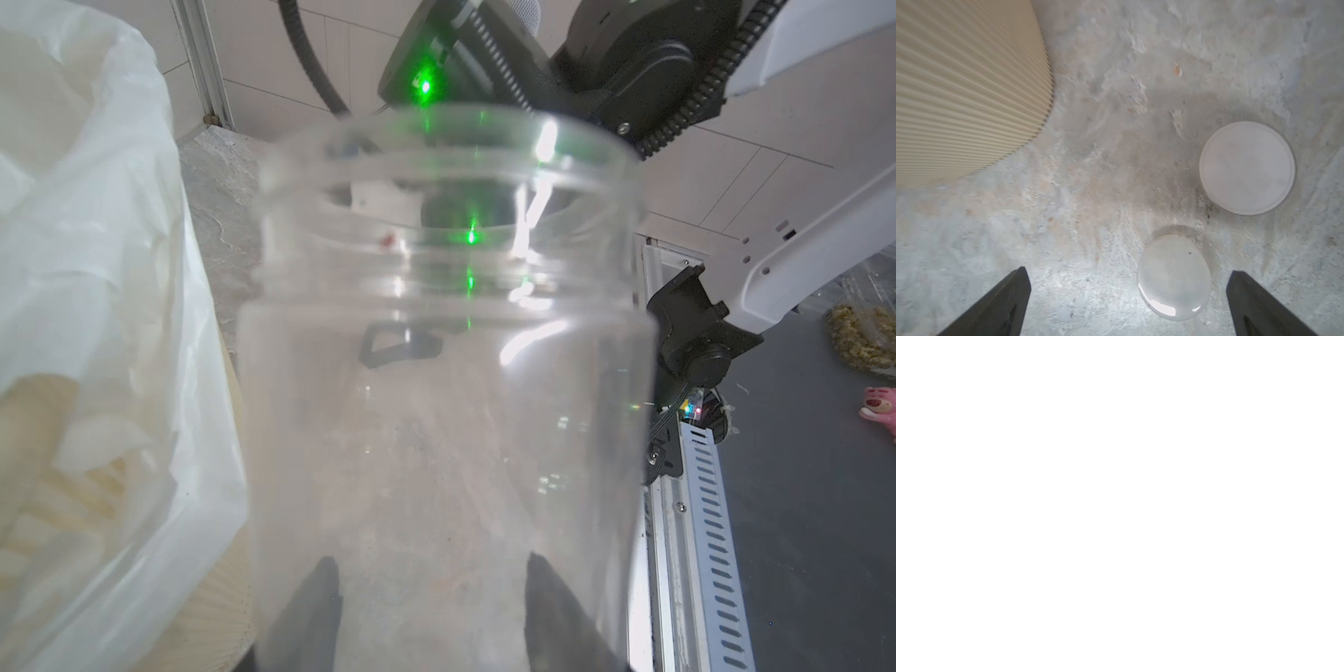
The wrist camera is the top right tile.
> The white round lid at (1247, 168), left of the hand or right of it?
right
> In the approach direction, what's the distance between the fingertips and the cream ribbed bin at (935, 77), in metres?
~0.050 m
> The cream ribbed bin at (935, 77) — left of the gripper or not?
yep
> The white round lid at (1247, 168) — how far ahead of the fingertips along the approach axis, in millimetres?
~83 mm
